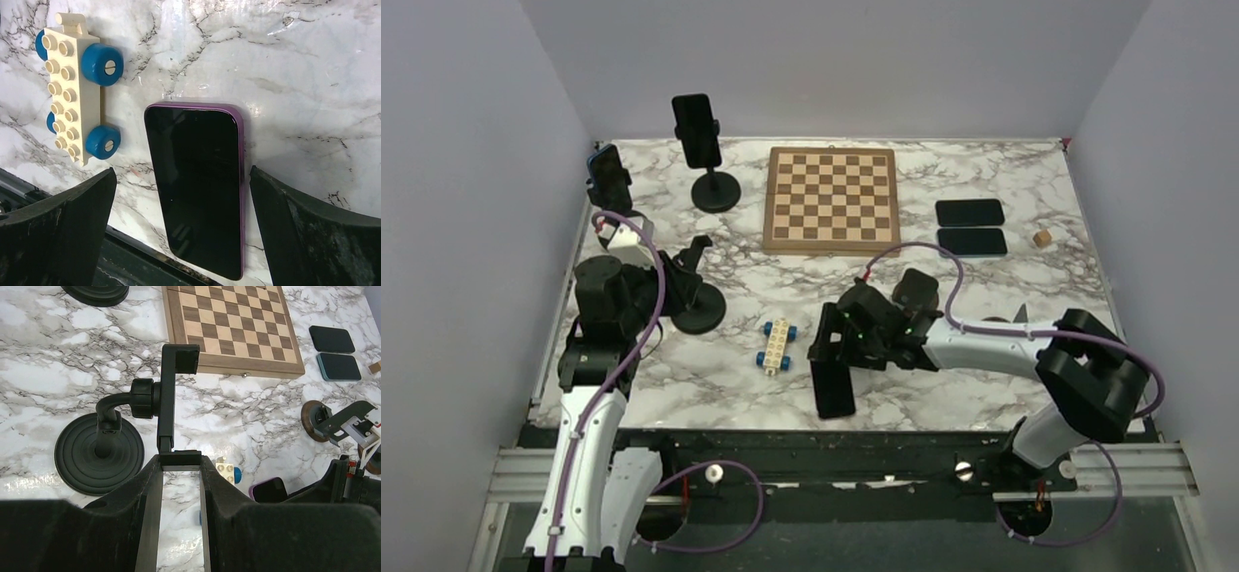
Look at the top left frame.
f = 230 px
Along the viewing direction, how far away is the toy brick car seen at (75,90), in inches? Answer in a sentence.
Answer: The toy brick car seen at (75,90) appears at a camera distance of 6.4 in.
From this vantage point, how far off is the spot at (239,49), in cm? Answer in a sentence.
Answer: From the viewpoint of this photo, the spot at (239,49) is 12.7 cm away.
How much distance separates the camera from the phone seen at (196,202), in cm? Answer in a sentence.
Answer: Looking through the camera, the phone seen at (196,202) is about 17.5 cm away.
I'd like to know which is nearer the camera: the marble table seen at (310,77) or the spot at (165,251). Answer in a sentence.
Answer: When the marble table seen at (310,77) and the spot at (165,251) are compared by distance to the camera, the closer is the marble table seen at (310,77).
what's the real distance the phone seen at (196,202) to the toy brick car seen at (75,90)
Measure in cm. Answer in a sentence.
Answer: The phone seen at (196,202) and the toy brick car seen at (75,90) sit about 11.9 cm from each other.
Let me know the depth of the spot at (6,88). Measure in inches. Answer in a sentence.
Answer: The spot at (6,88) sits 10.3 in from the camera.
